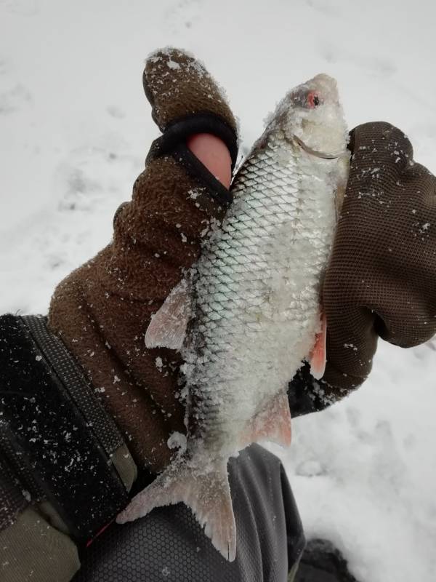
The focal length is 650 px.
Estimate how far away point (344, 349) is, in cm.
32.9
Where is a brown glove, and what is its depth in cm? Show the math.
Position in the image: (147, 259)
Endpoints: (136, 460), (191, 58)
Size in the image = √((191 - 136)² + (460 - 58)²) = 406 px
Physical size ≈ 19.0 cm
Distance from the camera = focal length × physical size / size in the image = 650 × 19.0 / 406 = 30.4 cm
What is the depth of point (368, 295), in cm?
30.8
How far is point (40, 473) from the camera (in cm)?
27.3
